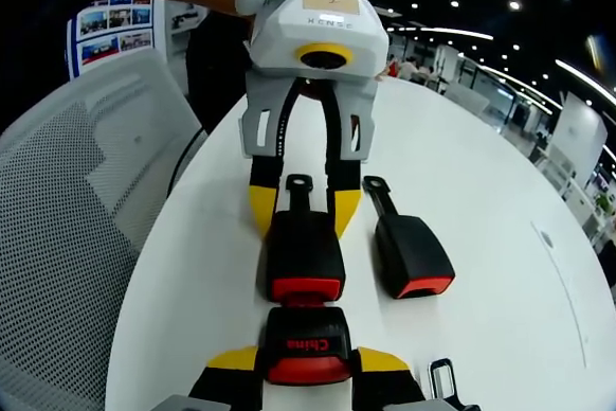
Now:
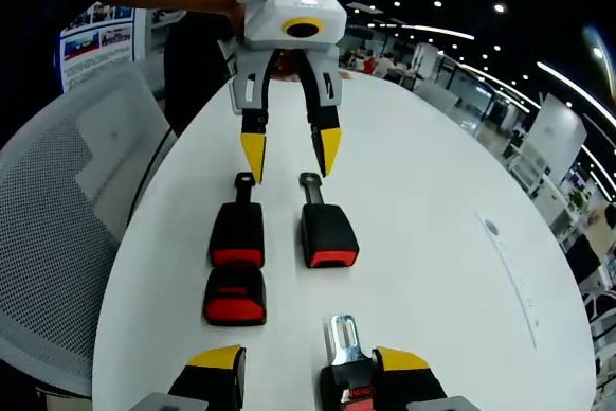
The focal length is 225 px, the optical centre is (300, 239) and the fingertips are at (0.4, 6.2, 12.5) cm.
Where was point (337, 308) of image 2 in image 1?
[429, 349]
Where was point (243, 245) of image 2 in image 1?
[314, 272]
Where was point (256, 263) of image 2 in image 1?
[331, 295]
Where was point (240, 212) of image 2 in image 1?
[301, 226]
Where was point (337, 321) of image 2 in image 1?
[433, 367]
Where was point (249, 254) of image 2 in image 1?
[324, 285]
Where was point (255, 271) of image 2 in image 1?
[336, 313]
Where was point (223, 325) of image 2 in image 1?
[294, 385]
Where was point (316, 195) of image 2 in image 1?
[387, 204]
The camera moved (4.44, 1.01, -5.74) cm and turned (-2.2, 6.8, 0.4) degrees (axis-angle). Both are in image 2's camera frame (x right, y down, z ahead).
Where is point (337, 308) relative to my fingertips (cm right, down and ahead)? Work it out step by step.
In image 1: (429, 349)
Lens distortion: too large to triangulate
Estimated depth: about 20.4 cm
Right of the camera: about 3.5 cm
Down from the camera: about 6.5 cm
From the fingertips = (right, down, depth) - fingertips = (3.5, 6.5, 20.4) - (0.4, 6.2, 12.5) = (3.1, 0.3, 7.9) cm
Between the fingers? no
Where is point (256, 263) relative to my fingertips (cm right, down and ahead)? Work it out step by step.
In image 1: (331, 295)
Lens distortion: small
With the camera's turn undone = (331, 295) rotated by (2.2, -6.8, -0.4) degrees = (304, 285)
Disparity in x = 304 - 256 = 48 px
Pixels from centre = 304 - 300 = 4 px
Depth = (focal length * move right - pixels from centre * move ahead) / disparity = (225 * 4.44 - 4 * (-5.74)) / 48 = (999 - (-22.96)) / 48 = 1021.96 / 48 = 21.3 cm
Right of the camera = (x - centre x) * depth / focal length = (256 - 300) * 21.3 / 225 = -4.2 cm
Down from the camera = (y - centre y) * depth / focal length = (263 - 239) * 21.3 / 225 = 2.3 cm
From the fingertips = (right, down, depth) - fingertips = (-4.2, 2.3, 21.3) - (0.4, 6.2, 12.5) = (-4.6, -3.9, 8.8) cm
Between the fingers? no
